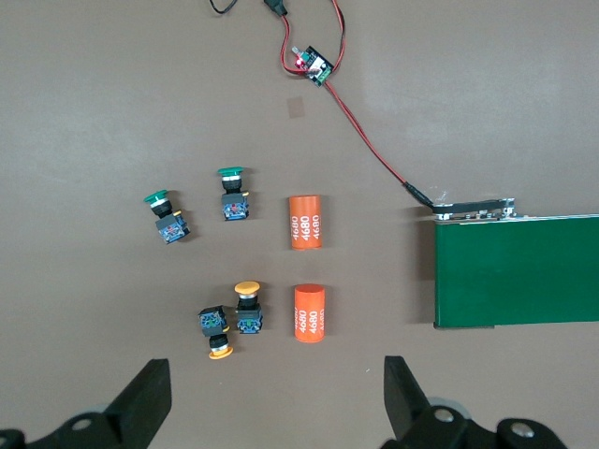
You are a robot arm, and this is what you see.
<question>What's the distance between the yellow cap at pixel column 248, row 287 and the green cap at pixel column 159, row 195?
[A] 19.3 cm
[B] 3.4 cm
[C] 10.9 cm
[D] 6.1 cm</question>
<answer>[A] 19.3 cm</answer>
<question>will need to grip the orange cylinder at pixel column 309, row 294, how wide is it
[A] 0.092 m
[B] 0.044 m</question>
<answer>[B] 0.044 m</answer>
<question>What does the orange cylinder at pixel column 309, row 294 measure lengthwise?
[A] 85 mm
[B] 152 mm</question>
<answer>[A] 85 mm</answer>
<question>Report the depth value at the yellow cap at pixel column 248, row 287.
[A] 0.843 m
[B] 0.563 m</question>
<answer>[B] 0.563 m</answer>
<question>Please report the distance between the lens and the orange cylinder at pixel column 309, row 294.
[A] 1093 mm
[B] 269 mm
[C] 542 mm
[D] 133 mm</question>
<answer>[C] 542 mm</answer>
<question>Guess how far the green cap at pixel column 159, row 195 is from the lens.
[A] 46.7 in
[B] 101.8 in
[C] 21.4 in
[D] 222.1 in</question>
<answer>[C] 21.4 in</answer>
